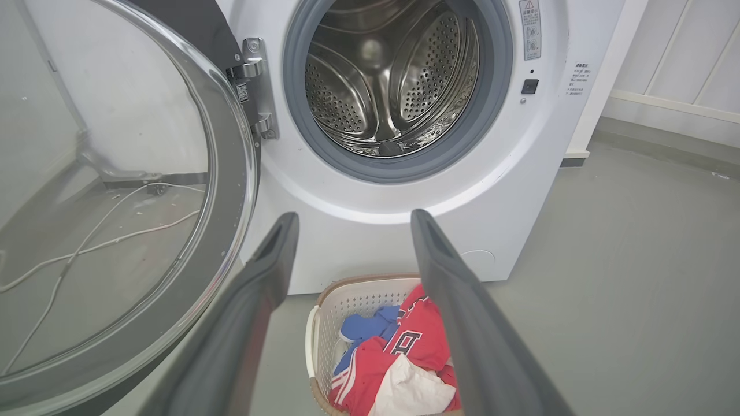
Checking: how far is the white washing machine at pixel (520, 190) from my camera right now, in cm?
Roughly 52.8cm.

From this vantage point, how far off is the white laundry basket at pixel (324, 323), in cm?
Roughly 49.9cm.

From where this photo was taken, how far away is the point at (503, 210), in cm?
Roughly 55.2cm.

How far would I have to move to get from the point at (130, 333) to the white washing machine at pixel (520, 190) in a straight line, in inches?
Roughly 23.6in.

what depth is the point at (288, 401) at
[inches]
Roughly 19.7in.

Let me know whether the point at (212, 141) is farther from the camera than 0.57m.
No.

